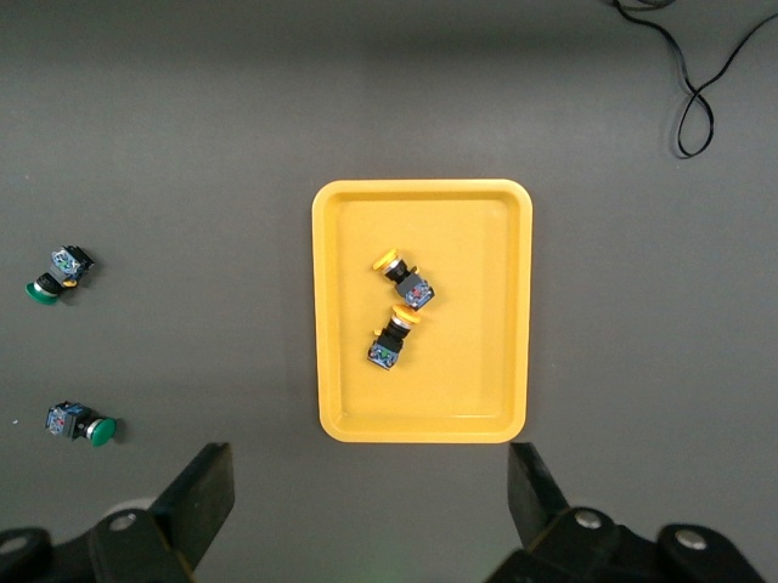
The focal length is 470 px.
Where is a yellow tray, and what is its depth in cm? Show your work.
Location: (474, 364)
Endpoints: (421, 180), (421, 442)
Size in pixels = 442 - 180 = 262 px
Actual size ~ 33.2 cm
Depth = focal length * actual size / size in pixels = 470 * 33.2 / 262 = 59.6 cm
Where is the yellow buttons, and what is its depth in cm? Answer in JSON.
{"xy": [389, 340], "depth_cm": 59.0}
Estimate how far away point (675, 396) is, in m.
0.614
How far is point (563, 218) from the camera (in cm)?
58.8
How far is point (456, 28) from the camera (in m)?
0.563
